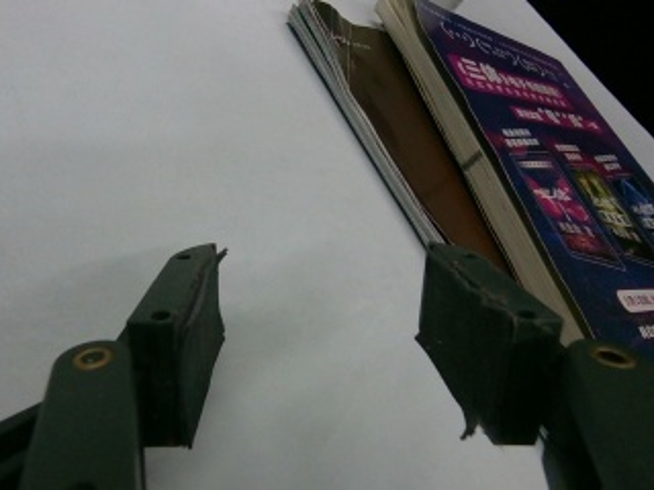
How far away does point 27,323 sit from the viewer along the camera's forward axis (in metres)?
0.096

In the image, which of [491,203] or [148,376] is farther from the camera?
[491,203]

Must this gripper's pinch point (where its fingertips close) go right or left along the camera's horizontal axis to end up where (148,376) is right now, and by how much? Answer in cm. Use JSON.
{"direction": "left", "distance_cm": 2.7}

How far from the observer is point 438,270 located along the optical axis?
0.095 meters

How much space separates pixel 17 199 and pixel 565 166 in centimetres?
25.8

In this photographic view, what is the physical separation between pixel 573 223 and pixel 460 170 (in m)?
0.057

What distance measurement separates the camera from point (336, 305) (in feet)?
0.481

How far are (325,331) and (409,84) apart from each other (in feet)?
0.540

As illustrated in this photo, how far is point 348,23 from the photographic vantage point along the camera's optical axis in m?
0.243

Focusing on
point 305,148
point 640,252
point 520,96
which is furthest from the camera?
point 520,96

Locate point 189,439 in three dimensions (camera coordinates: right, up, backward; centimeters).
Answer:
(-2.3, -3.2, -7.0)

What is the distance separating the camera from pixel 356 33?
0.803 feet

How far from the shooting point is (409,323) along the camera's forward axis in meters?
0.160

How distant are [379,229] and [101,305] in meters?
0.107

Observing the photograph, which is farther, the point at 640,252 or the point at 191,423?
the point at 640,252

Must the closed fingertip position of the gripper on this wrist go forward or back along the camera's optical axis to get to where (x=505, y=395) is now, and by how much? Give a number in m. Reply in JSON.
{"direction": "back", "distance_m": 0.040}

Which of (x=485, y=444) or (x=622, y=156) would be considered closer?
(x=485, y=444)

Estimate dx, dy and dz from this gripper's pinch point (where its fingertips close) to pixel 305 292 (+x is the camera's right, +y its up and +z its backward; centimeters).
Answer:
(-0.6, -0.8, -2.9)

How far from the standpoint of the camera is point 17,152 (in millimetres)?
116

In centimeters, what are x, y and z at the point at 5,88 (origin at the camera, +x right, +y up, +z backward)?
(-9.7, 4.7, -12.5)

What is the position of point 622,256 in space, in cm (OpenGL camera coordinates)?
(14.4, -0.6, -23.0)

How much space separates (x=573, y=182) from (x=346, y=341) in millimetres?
175

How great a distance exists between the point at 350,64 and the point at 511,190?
0.324 ft

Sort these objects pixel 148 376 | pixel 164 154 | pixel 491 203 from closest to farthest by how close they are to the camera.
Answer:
pixel 148 376 → pixel 164 154 → pixel 491 203

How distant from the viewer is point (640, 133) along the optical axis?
45.2 centimetres

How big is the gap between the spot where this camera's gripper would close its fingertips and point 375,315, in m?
0.046

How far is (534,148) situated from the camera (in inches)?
9.66
